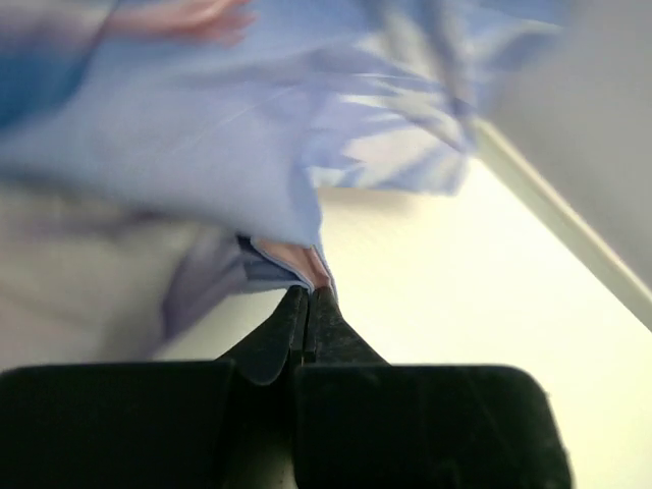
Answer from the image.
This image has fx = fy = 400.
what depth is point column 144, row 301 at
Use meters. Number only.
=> 0.17
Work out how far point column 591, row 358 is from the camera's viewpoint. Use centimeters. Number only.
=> 27
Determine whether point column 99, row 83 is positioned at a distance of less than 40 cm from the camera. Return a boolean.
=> True
